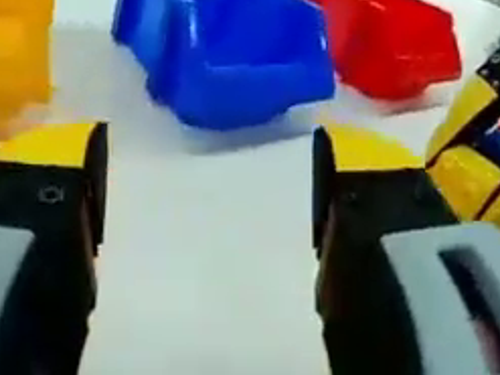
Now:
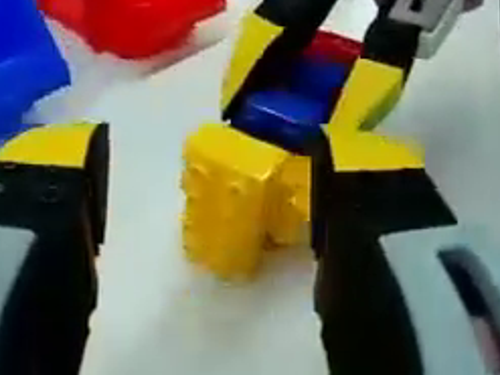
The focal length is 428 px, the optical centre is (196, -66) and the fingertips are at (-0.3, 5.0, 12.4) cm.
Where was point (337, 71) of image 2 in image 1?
out of view
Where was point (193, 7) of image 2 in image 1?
[435, 68]
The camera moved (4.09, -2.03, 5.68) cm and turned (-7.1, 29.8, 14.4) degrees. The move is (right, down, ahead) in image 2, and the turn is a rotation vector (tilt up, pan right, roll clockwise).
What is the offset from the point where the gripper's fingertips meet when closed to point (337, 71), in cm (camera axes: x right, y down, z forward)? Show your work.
Same point in image 1: out of view, so can't triangulate
Depth ≈ 19.4 cm
Right of the camera ≈ 6.9 cm
Down from the camera ≈ 6.7 cm
Offset = (right, down, depth) − fingertips = (6.9, 6.7, 19.4) − (-0.3, 5.0, 12.4) = (7.2, 1.7, 7.0) cm
Between the fingers? no
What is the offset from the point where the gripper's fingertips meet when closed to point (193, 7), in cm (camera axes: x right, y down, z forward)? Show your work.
Same point in image 1: (435, 68)
Lens distortion: too large to triangulate
Depth ≈ 35.3 cm
Right of the camera = (x − centre x) × depth / focal length = (193 − 196) × 35.3 / 428 = -0.2 cm
Down from the camera = (y − centre y) × depth / focal length = (7 − (-66)) × 35.3 / 428 = 6.0 cm
Offset = (right, down, depth) − fingertips = (-0.2, 6.0, 35.3) − (-0.3, 5.0, 12.4) = (0.1, 1.0, 22.9) cm
Between the fingers? no
